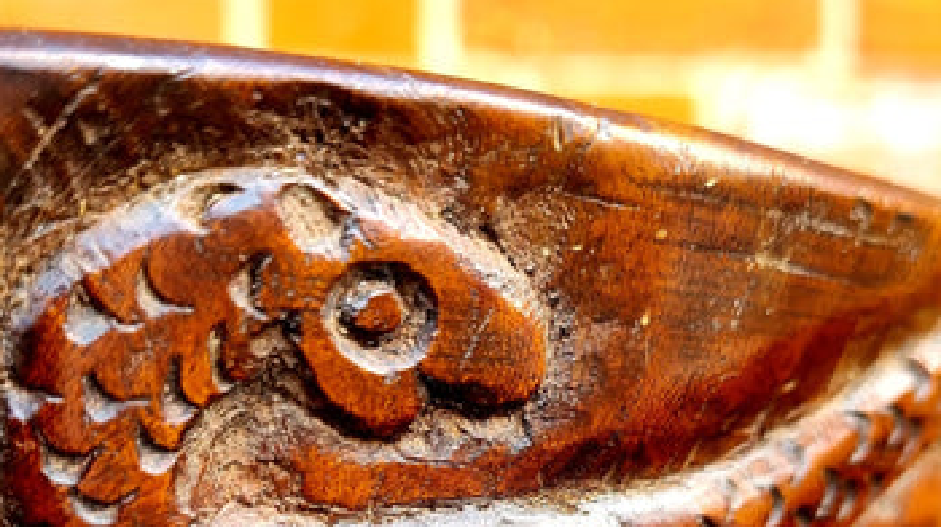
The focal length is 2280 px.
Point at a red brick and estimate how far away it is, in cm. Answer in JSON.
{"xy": [641, 14], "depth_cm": 136.9}
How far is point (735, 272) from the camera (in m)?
0.588
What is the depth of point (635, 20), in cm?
136.9
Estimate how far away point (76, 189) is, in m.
0.529
